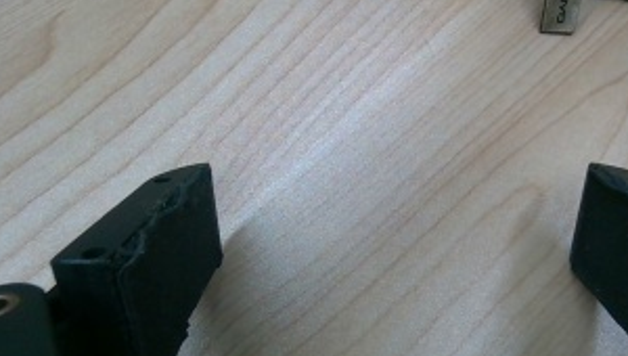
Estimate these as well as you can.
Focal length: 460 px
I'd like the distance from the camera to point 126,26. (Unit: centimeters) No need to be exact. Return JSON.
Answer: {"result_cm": 14}
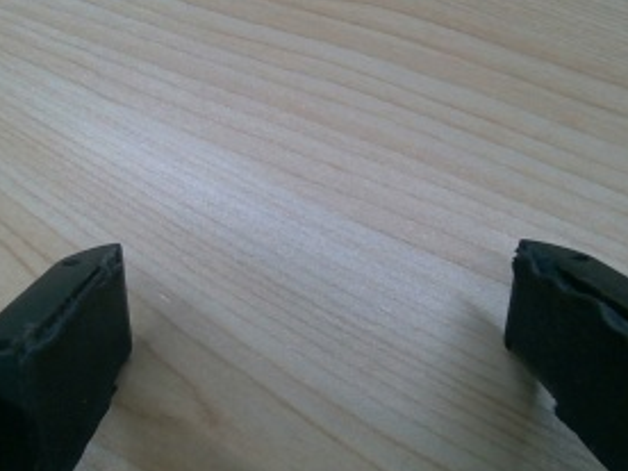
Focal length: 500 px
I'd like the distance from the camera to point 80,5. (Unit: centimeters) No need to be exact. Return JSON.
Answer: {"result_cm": 15}
